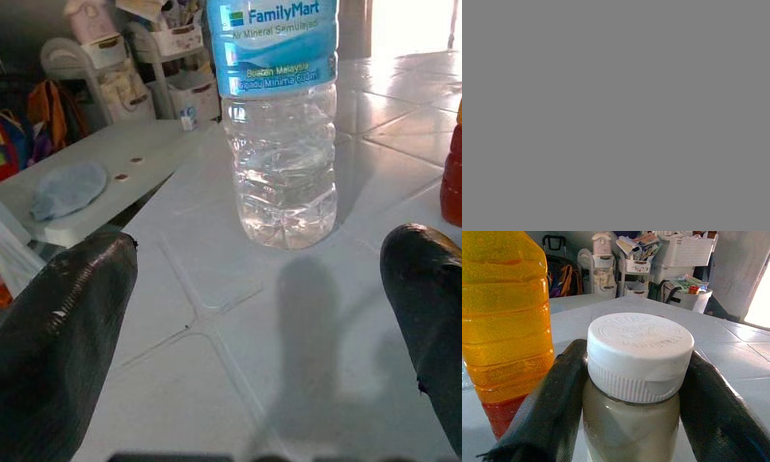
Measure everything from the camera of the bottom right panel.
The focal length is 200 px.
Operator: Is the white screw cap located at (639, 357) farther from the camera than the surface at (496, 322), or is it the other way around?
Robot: I'd go with the surface at (496, 322).
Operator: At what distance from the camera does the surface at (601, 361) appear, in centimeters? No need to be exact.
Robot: Depth: 6 cm.
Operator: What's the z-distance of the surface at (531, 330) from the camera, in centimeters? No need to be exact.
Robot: Looks like 12 cm.
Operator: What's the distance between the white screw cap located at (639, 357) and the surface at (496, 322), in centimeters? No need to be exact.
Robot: ~9 cm
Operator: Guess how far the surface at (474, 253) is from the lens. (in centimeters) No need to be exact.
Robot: The surface at (474, 253) sits about 9 cm away.
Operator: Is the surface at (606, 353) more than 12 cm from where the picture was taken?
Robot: No.
